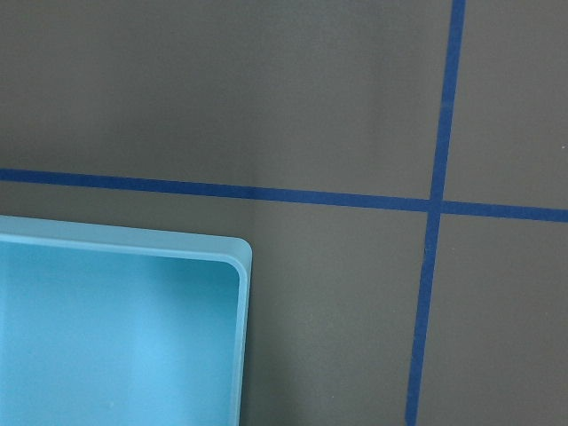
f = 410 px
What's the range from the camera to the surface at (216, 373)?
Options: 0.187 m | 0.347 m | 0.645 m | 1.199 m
0.347 m
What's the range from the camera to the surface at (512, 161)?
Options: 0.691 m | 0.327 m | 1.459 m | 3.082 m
0.327 m
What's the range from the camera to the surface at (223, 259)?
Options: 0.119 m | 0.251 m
0.251 m
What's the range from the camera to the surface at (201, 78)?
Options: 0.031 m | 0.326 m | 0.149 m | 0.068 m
0.326 m
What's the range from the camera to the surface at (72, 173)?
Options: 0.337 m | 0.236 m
0.337 m
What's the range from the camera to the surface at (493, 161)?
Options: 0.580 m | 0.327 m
0.327 m
